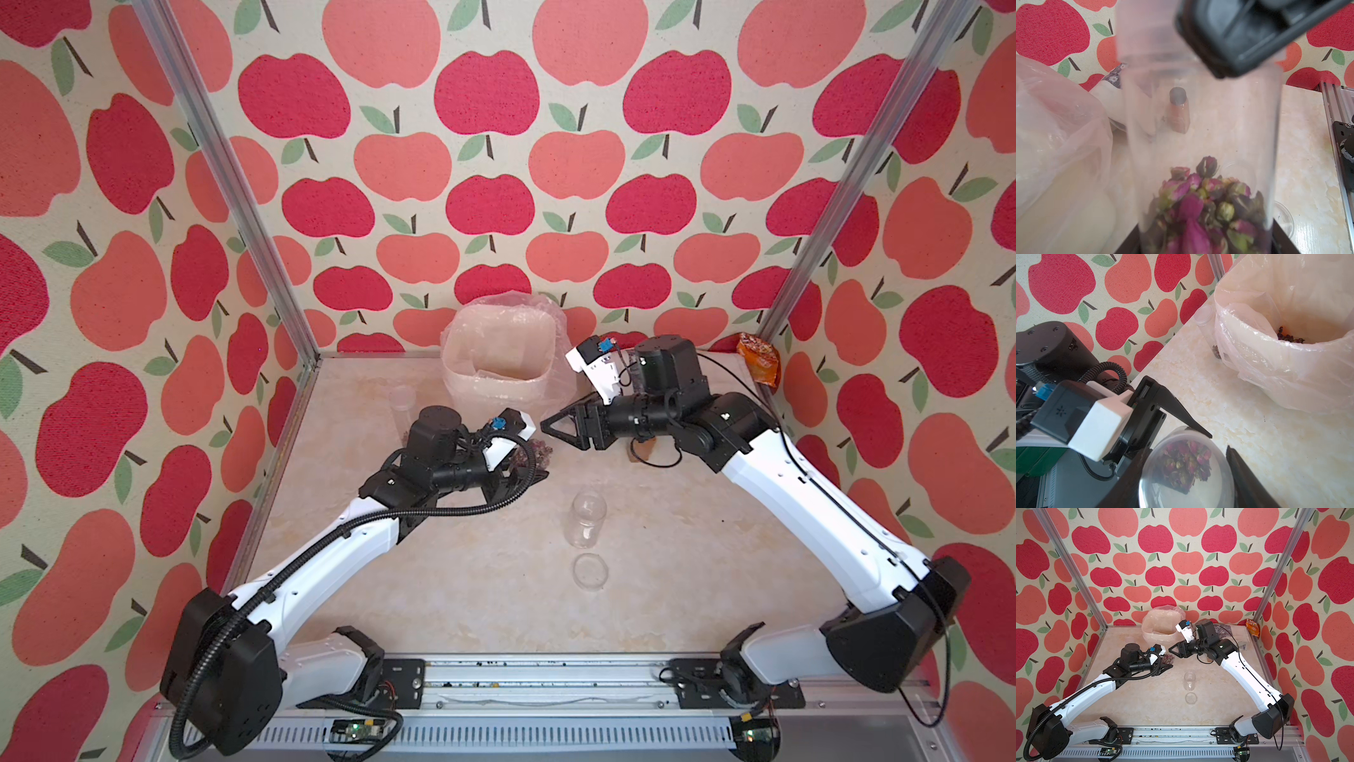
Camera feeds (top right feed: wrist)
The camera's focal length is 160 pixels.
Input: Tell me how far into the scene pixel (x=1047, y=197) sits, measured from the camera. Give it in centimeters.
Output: ~14.7 centimeters
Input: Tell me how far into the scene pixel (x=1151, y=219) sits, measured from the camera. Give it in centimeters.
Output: ~8.5 centimeters
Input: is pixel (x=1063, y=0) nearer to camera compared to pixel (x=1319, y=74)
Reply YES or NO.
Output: YES
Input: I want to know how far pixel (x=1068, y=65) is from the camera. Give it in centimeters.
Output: ~52.4 centimeters
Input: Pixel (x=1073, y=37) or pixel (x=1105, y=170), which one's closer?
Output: pixel (x=1105, y=170)
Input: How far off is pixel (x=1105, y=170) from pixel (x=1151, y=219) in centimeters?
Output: ~14.8 centimeters
